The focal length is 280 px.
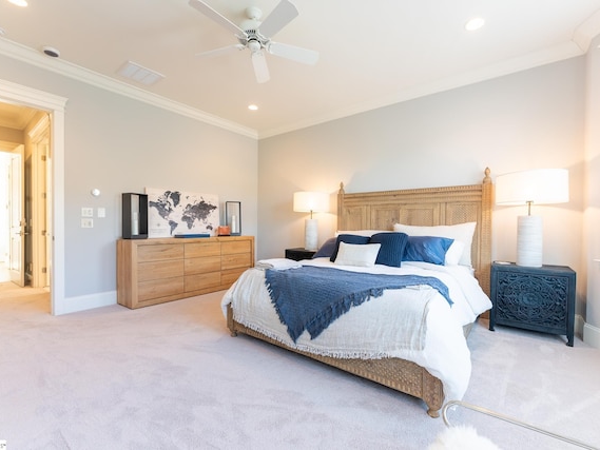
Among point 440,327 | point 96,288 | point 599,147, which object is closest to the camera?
point 440,327

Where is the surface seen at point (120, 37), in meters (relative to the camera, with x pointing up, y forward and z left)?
(1.77, 2.76, 1.68)

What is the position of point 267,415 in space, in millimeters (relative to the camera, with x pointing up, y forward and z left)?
(-1041, 1557, 173)

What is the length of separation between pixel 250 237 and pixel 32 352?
2.93 m

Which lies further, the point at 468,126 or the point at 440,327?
the point at 468,126

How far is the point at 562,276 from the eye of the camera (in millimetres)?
2377

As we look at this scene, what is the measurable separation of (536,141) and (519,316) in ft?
5.90

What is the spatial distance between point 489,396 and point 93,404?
234 centimetres

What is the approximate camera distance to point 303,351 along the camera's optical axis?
2.09 m

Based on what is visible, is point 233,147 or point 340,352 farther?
point 233,147

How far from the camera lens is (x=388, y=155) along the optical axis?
3879 mm

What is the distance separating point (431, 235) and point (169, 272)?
11.0 feet

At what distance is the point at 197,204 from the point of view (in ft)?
14.9

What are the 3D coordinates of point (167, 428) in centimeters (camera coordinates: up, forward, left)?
(-104, 148, 67)

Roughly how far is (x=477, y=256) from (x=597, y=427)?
1.91 metres

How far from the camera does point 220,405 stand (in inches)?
65.2

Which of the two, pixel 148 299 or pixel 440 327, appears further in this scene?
pixel 148 299

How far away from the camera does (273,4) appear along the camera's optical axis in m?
2.28

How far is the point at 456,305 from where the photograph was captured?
6.49 feet

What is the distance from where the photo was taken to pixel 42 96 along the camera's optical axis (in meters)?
3.18

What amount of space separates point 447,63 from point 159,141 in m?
3.83

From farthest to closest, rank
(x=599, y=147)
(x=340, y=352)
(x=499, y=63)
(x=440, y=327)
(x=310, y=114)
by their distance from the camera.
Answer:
(x=310, y=114) > (x=499, y=63) > (x=599, y=147) > (x=340, y=352) > (x=440, y=327)

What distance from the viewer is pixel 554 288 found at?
7.92 feet
